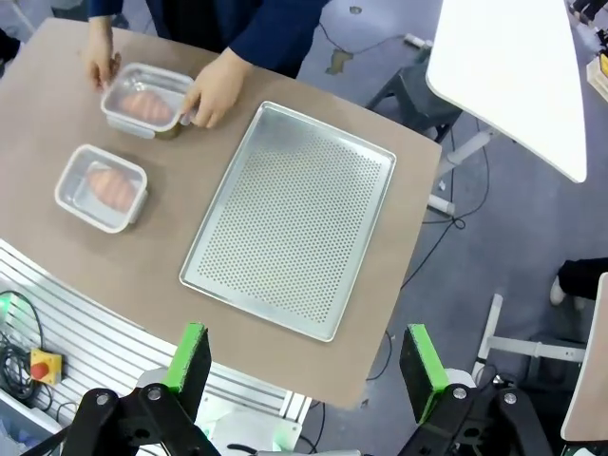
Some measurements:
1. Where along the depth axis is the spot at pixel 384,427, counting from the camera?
Approximately 144.6 centimetres
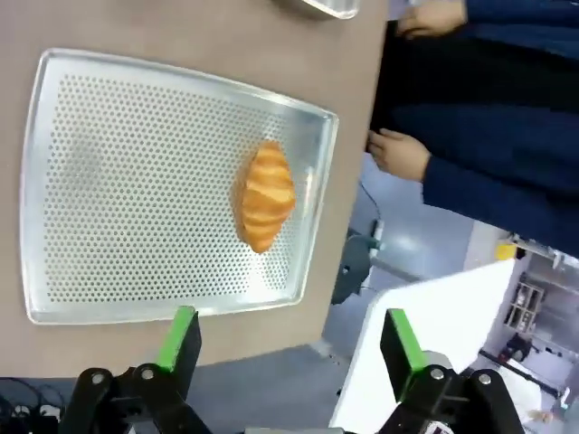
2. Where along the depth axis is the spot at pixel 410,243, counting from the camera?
Approximately 231.5 centimetres
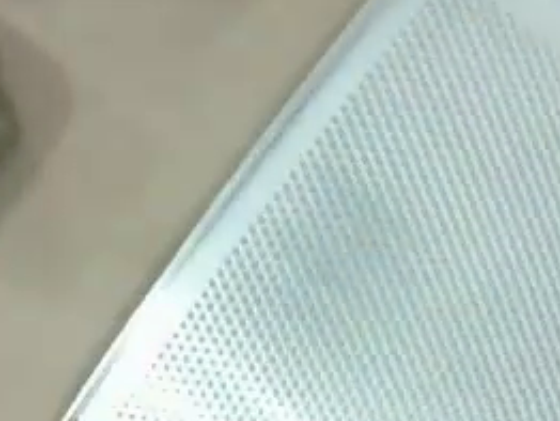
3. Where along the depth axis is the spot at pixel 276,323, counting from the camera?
Approximately 46.1 centimetres
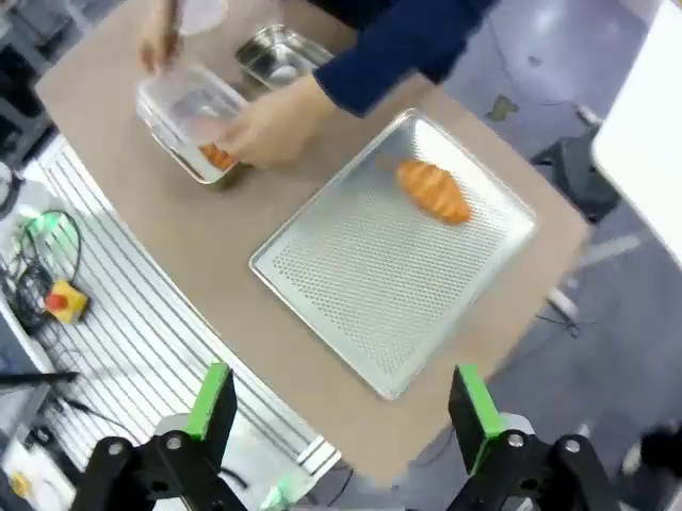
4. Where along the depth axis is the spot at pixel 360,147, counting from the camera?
Approximately 65.0 centimetres
